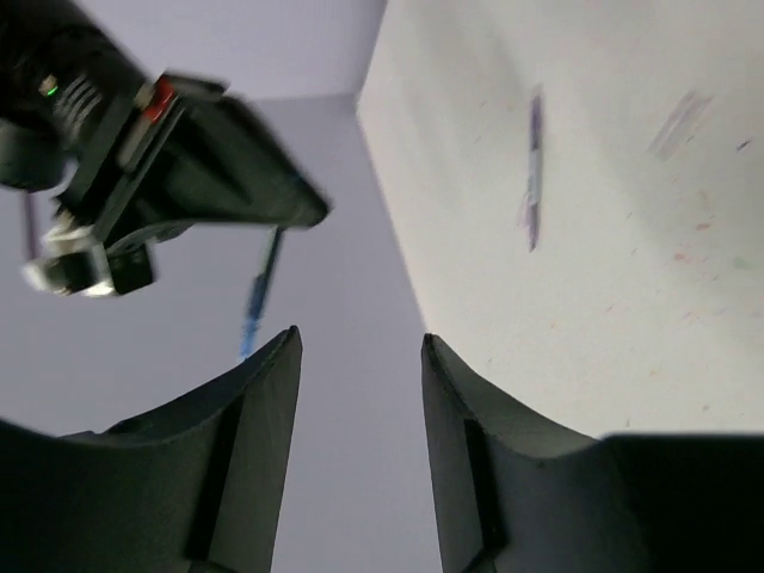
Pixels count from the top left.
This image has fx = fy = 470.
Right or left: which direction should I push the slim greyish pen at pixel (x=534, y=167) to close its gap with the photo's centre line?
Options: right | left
left

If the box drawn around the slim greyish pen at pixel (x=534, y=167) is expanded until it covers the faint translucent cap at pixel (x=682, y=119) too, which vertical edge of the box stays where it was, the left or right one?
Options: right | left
left

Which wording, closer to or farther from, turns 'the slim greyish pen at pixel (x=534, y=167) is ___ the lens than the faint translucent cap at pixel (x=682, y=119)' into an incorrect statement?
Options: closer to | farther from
closer to

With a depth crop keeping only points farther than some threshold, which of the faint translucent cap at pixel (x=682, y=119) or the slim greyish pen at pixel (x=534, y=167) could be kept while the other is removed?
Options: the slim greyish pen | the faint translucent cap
the slim greyish pen

